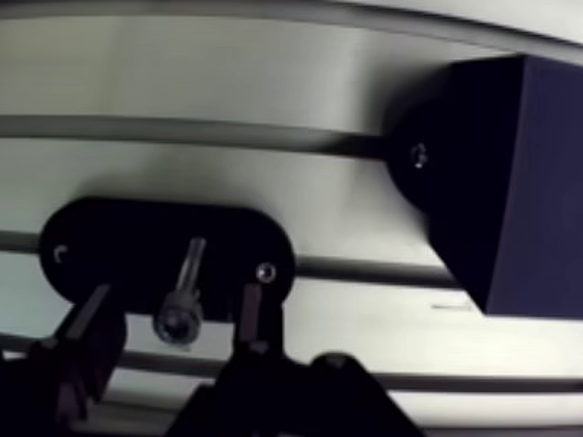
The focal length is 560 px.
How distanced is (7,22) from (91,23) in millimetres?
38

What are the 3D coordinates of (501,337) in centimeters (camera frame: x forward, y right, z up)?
(22.9, 9.3, -5.2)

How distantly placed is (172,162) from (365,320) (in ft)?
0.329

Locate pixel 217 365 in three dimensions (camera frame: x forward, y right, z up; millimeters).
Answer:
(237, -32, -64)

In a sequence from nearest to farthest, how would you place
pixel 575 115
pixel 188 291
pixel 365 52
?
1. pixel 575 115
2. pixel 188 291
3. pixel 365 52

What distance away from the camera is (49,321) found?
225 mm

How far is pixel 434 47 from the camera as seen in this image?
200 millimetres

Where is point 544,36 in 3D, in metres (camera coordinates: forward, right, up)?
(0.200, 0.103, 0.075)

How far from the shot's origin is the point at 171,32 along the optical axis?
0.198 meters

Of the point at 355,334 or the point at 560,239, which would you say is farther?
the point at 355,334

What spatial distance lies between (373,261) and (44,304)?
142 mm

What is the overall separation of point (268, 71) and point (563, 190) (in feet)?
0.373

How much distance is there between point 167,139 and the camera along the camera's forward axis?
213 millimetres

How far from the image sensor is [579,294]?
0.489 ft

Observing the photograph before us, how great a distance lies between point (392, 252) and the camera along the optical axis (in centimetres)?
21.9

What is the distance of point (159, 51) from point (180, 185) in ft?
0.174

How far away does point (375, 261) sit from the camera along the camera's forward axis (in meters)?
0.220

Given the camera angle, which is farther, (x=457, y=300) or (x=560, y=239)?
(x=457, y=300)

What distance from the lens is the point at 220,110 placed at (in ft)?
0.673

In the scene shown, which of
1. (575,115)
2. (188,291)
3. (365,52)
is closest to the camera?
(575,115)

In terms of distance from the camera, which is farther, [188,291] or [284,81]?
[284,81]

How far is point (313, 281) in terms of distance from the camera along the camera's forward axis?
0.221 m

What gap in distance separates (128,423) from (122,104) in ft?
0.458
